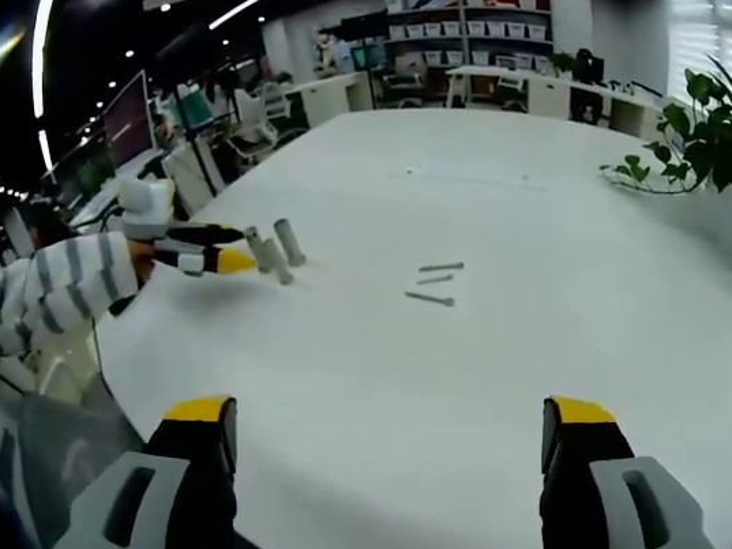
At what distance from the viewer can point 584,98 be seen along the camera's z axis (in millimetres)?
2217

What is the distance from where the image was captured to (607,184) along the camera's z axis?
40.2 cm

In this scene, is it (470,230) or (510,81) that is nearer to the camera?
(470,230)

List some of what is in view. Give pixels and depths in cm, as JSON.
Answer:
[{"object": "cotter pins", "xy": [438, 279], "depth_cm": 31.6}]

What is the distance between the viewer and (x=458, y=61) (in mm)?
3489

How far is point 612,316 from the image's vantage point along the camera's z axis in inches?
8.84

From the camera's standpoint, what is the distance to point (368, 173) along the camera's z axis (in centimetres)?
55.6

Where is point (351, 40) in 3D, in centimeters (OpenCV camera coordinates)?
(-23.2, -294.7, 278.0)

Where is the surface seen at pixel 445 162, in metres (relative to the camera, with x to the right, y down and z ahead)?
(0.156, -0.224, 0.536)

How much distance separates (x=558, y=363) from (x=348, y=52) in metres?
4.433

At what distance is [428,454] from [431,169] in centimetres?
48.2

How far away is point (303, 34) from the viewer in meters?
3.994

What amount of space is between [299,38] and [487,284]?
237.62 inches

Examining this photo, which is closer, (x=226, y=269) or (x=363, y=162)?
(x=226, y=269)

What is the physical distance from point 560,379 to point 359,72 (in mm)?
4037

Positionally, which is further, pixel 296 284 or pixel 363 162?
pixel 363 162

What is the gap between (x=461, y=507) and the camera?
0.150 metres

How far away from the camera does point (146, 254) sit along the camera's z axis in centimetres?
28.2
